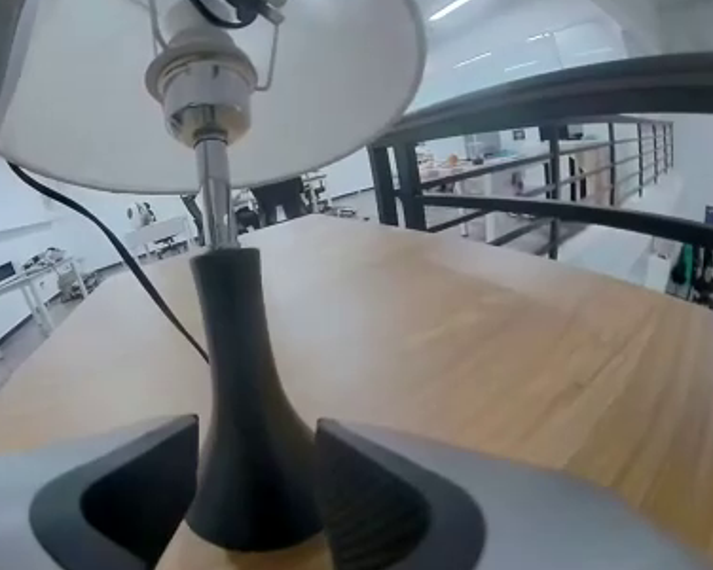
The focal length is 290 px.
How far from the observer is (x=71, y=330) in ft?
1.180

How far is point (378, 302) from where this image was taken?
354mm

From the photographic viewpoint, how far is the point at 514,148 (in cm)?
189.1

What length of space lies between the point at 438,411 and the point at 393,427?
3.3 cm

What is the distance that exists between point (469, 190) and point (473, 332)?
5.791ft

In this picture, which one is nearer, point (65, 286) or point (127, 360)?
point (127, 360)

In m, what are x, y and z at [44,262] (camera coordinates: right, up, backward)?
(-3.068, 0.206, -1.760)

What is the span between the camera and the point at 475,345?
256mm

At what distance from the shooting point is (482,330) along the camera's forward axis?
273 millimetres

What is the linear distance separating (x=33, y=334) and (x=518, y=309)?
165.27 inches

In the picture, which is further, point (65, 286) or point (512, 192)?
point (65, 286)

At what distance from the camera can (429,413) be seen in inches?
7.71

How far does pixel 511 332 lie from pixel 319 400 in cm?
18.0

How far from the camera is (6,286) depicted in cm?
135.6

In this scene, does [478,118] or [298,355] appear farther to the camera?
[478,118]

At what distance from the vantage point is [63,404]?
0.194 metres

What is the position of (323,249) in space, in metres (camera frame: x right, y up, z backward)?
(-0.067, 0.075, -0.593)

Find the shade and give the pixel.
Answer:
(340, 17)
